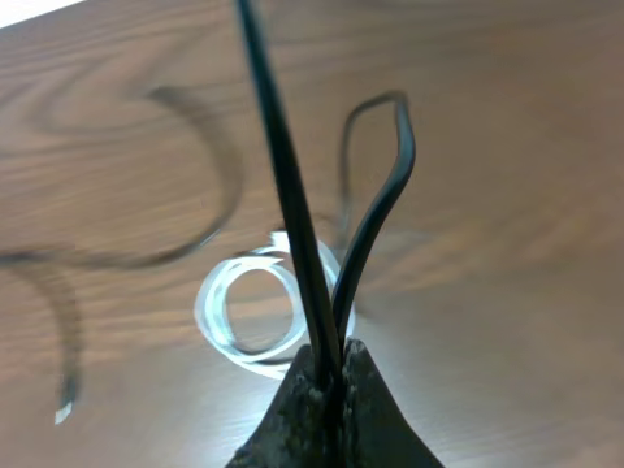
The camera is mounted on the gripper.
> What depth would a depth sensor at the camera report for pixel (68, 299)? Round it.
around 41 cm
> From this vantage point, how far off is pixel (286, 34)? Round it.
around 39 cm
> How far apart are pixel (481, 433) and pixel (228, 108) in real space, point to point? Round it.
around 37 cm
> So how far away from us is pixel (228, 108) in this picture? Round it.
around 40 cm
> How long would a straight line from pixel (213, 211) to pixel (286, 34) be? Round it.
around 18 cm
